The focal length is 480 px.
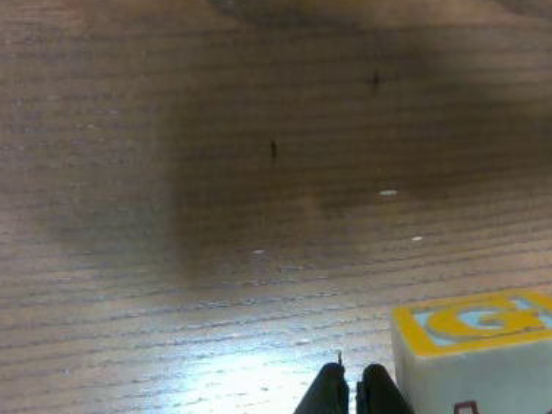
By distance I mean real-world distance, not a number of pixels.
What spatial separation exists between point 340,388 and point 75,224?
9.5 centimetres

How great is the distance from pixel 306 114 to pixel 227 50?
0.096ft

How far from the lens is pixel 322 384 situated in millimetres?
81

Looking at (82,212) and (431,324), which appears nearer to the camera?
(431,324)

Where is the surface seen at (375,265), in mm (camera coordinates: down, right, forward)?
(19, 32, 148)

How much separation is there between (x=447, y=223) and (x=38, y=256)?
0.12m

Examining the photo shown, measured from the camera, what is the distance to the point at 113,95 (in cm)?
14.4

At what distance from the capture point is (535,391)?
0.204ft

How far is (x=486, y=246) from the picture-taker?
0.489 feet

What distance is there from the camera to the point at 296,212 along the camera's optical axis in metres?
0.15

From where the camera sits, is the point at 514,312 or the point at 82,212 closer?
the point at 514,312

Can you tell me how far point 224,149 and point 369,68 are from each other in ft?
0.17

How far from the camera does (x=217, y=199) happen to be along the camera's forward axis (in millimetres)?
145

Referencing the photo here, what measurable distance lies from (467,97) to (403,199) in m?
0.04

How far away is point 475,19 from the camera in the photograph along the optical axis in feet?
0.48

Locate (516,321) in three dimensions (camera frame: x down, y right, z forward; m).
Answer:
(0.019, 0.039, 0.073)

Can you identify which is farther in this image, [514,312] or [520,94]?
[520,94]

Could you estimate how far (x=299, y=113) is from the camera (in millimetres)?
146

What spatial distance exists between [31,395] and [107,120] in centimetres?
8.1

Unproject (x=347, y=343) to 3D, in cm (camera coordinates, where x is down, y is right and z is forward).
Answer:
(4.3, 2.3, 14.8)

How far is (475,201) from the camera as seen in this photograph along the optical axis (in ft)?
0.49
